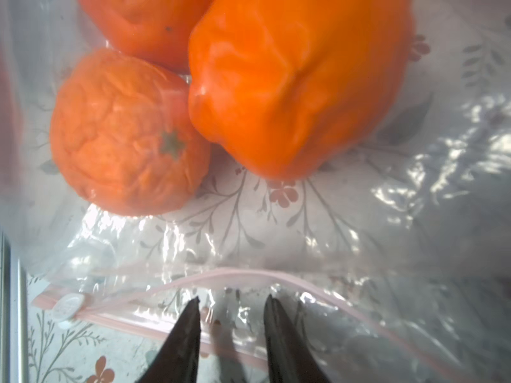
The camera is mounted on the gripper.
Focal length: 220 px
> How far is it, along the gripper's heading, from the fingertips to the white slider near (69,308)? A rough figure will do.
2 centimeters.
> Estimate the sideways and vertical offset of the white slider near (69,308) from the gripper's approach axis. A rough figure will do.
10 centimeters to the left; 3 centimeters down.
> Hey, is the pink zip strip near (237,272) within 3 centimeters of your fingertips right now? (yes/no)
Yes.
